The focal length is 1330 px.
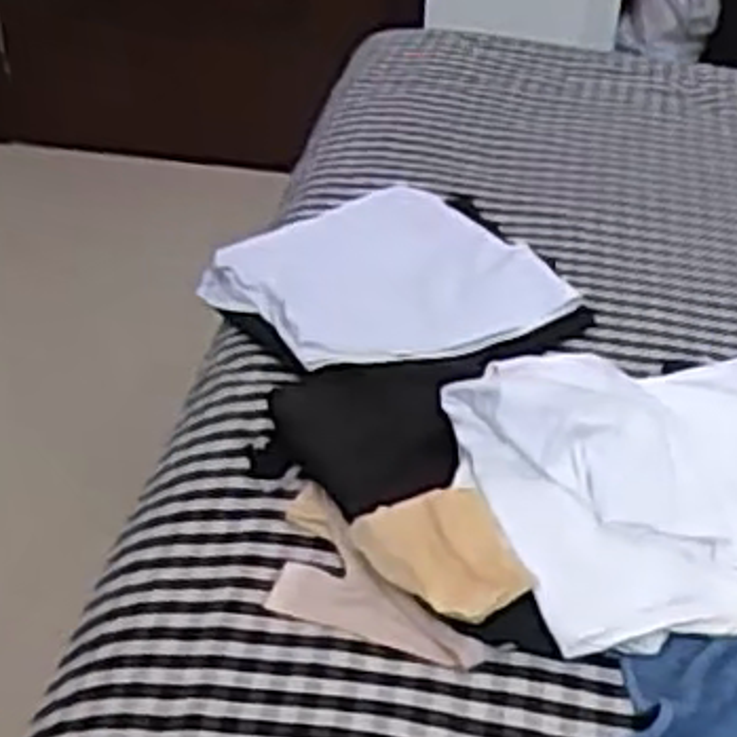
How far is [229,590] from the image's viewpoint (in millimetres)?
872

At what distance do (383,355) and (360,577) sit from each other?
0.873ft

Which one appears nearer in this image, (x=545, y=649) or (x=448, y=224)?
(x=545, y=649)

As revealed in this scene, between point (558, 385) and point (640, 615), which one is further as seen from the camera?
point (558, 385)

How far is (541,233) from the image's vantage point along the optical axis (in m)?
1.44

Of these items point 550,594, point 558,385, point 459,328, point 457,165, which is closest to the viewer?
point 550,594

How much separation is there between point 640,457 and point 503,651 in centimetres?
17.9

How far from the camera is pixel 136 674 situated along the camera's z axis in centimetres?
81.7

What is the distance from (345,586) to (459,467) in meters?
0.12

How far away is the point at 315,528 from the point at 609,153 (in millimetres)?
831

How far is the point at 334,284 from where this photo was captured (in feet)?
3.82

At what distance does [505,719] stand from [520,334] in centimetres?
39.6

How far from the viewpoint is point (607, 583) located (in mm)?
839

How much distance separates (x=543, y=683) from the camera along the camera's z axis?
80.9 cm

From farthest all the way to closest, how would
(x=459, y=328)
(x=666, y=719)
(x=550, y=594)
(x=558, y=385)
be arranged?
(x=459, y=328), (x=558, y=385), (x=550, y=594), (x=666, y=719)

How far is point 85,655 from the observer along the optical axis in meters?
0.84

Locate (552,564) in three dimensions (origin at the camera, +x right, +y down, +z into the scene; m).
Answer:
(0.118, 0.127, 0.846)

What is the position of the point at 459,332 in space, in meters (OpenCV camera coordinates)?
(0.076, -0.029, 1.100)

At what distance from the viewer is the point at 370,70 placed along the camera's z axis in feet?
5.43

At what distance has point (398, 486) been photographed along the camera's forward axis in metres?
0.92

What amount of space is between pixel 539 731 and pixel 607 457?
0.20 meters

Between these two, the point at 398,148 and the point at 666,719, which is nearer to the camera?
the point at 666,719

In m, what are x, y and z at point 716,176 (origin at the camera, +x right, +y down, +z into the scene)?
(0.410, -0.226, 1.549)
